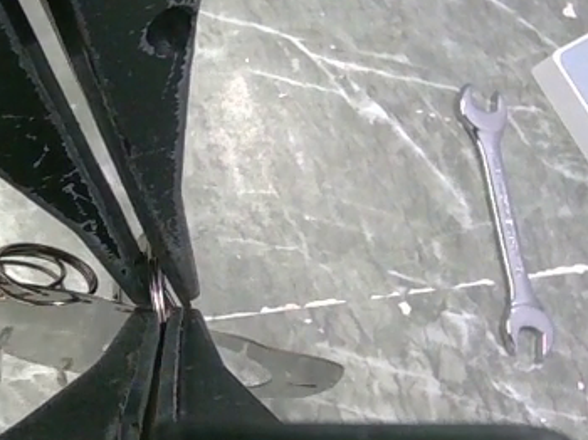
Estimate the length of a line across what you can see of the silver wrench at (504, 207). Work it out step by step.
Real size: about 14.3 cm
Opposite edges: (484, 104), (528, 330)
Size in pixels = sqrt((528 - 484)^2 + (330 - 104)^2) = 230 px
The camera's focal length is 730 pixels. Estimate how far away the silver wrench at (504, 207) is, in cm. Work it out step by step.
Depth = focal length * real size / size in pixels = 730 * 14.3 / 230 = 45.4 cm
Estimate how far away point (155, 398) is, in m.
0.095
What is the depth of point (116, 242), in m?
0.134
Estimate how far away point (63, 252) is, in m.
0.356
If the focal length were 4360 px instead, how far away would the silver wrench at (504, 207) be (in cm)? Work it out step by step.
Depth = focal length * real size / size in pixels = 4360 * 14.3 / 230 = 271.1 cm
